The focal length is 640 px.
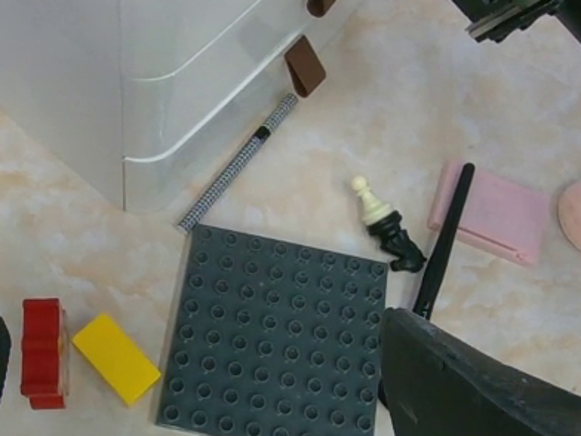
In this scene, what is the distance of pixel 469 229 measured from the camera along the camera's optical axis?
17.69 inches

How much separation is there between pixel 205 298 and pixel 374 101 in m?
0.20

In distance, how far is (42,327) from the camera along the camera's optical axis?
12.01 inches

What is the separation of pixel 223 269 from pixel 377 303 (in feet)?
0.33

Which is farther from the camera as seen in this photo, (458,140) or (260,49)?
(458,140)

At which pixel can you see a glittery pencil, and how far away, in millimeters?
(240,162), 431 millimeters

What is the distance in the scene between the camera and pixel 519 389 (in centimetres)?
10.1

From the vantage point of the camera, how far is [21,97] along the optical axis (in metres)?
0.37

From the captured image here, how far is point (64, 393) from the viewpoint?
1.101 ft

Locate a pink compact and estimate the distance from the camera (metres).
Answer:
[492,214], 0.458 metres

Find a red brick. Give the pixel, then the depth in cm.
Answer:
(42, 353), 30.0 cm

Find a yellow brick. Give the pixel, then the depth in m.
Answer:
(114, 358), 0.349 m

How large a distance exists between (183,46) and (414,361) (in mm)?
180

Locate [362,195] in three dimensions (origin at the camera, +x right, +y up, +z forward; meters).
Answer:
(0.045, 0.015, 0.436)

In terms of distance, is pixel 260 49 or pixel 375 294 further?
pixel 375 294

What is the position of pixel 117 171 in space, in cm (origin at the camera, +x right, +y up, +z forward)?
(-9.9, 2.7, 35.7)

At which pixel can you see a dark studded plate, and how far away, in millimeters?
(280, 338), 392 millimeters

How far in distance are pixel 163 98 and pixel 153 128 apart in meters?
0.03

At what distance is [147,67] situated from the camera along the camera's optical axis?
0.870 ft

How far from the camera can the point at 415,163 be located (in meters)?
0.47

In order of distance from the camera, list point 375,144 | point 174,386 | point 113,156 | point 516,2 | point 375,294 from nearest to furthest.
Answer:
1. point 516,2
2. point 113,156
3. point 174,386
4. point 375,294
5. point 375,144

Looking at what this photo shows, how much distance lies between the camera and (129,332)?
1.249ft

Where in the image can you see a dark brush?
(443,249)
